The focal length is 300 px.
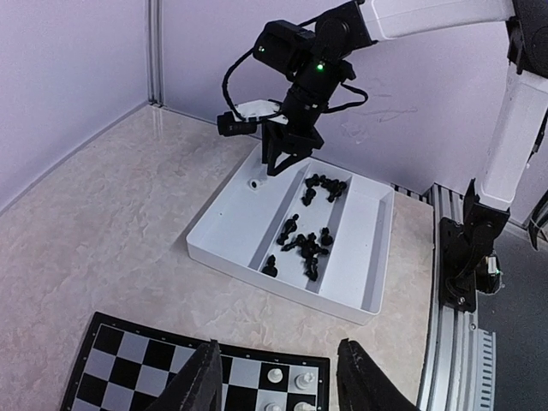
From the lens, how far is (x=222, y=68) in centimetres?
63.6

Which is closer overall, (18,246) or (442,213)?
(18,246)

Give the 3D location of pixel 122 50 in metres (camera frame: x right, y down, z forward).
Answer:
(-0.346, -0.353, 0.567)

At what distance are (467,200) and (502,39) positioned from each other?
0.317 m

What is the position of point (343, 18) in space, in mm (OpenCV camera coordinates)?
(78, -212, 291)

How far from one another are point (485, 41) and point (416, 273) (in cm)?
43.6

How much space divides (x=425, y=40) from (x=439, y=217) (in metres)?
0.342

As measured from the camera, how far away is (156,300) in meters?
0.348

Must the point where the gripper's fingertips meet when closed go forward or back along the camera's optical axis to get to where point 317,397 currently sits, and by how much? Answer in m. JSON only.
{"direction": "forward", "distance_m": 0.184}

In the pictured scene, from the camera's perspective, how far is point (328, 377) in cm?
29.7

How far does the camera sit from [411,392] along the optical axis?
0.986ft

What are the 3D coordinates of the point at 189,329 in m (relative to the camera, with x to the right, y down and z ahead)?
(-0.101, 0.146, 0.330)

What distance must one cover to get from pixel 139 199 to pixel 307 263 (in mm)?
287

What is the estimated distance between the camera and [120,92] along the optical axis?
0.623 meters

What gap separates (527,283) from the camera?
0.439 m

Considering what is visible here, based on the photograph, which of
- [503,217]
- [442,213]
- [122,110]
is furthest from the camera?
[122,110]

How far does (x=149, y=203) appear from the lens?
18.17 inches

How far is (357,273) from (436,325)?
0.475 ft

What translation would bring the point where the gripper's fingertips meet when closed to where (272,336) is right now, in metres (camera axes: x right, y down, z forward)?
(-0.004, 0.106, 0.246)

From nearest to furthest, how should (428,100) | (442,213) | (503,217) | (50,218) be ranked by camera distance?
(503,217) < (50,218) < (428,100) < (442,213)

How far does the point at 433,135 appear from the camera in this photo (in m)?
0.556

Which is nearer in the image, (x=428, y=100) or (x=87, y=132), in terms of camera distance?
(x=428, y=100)

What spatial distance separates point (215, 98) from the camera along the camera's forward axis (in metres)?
0.697

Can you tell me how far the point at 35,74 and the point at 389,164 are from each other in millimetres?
742

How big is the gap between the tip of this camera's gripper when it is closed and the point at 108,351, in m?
0.283

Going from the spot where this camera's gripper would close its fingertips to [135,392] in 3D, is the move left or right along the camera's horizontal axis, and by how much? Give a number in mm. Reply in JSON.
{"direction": "left", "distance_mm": 146}

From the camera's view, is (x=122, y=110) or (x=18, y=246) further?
(x=122, y=110)
